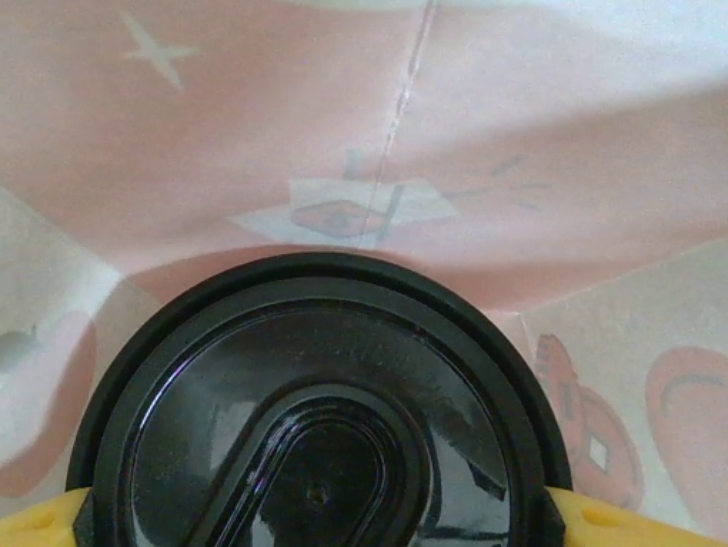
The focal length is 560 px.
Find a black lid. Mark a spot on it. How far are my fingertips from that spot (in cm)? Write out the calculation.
Where the fingertips would meet: pixel (319, 523), depth: about 9.4 cm
Black lid: pixel (317, 452), depth: about 8.9 cm
Ahead = object depth - fingertip depth = 8.9 - 9.4 = -0.5 cm
Right of the fingertips: about 0.0 cm
Down from the fingertips: about -1.3 cm
Total distance = sqrt(ahead^2 + right^2 + down^2) = sqrt((-0.5)^2 + 0.0^2 + (-1.3)^2) = 1.4 cm
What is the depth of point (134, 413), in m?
0.089
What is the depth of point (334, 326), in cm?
9.6
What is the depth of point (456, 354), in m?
0.092
